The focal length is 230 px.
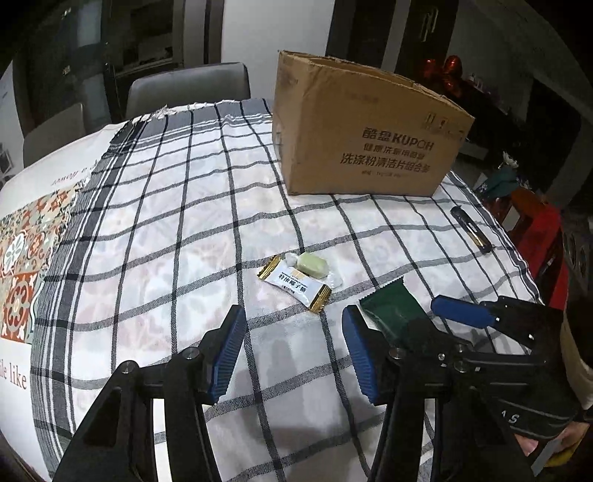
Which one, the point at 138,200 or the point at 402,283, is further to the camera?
the point at 138,200

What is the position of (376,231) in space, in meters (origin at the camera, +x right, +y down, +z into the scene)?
(0.091, -0.023, 0.240)

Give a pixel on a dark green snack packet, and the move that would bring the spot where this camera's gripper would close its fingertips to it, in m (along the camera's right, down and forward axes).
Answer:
(393, 308), offset (0.083, 0.012, 0.043)

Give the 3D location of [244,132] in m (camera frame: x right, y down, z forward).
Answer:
(-0.088, -0.213, 0.360)

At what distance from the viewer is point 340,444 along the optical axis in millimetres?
113

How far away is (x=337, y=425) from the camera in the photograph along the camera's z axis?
0.402 feet

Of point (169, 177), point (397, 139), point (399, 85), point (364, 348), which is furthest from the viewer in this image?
point (169, 177)

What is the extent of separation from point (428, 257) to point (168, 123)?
0.542m

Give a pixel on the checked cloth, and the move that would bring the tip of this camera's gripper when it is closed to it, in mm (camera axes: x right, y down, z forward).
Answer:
(178, 207), offset (-129, -85, 99)

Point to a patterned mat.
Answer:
[25,237]

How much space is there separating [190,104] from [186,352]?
0.643 meters

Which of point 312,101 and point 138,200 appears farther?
point 138,200

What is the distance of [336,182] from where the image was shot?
251 mm

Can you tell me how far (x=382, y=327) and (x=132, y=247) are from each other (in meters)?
0.245

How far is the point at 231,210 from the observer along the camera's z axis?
235 millimetres

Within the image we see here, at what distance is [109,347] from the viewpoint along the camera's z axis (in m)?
0.129

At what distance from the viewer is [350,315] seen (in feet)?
0.352

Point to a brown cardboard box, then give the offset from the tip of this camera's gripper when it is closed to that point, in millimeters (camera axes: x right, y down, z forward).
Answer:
[366, 136], offset (75, -152, 73)

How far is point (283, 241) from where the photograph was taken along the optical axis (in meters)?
0.216

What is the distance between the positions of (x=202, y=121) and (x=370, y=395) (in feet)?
1.665

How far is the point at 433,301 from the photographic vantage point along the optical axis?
0.539ft

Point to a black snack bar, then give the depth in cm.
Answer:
[470, 230], 26.1 cm

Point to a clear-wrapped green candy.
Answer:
(313, 265)
